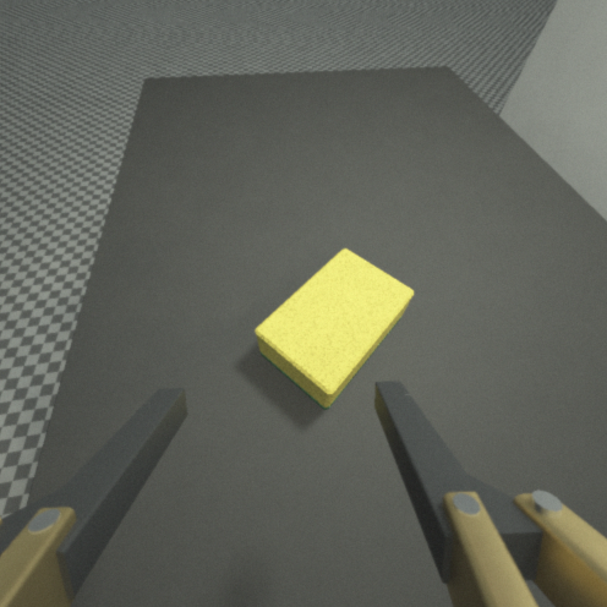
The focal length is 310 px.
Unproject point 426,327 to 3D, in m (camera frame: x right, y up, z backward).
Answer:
(0.106, -0.020, -0.265)

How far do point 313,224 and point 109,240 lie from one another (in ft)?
0.678

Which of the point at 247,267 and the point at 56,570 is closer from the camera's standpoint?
the point at 56,570

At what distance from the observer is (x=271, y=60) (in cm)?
210.2

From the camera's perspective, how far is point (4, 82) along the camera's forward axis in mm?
1850

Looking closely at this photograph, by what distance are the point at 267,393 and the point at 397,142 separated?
1.241 feet

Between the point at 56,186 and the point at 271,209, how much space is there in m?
1.471

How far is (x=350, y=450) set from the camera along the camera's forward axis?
21.3cm

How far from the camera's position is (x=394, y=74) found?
543mm

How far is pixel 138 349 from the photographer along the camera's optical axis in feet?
0.827

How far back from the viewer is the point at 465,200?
14.03 inches

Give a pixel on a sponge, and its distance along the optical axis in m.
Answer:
(333,326), 0.219 m

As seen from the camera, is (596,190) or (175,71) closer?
(596,190)

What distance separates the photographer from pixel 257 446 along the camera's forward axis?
0.704ft

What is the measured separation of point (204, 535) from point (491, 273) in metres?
0.311

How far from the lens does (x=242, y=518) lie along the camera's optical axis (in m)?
0.193

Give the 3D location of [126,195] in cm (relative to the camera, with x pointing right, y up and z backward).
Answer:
(-19.8, 12.3, -35.3)

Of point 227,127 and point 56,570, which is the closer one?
point 56,570
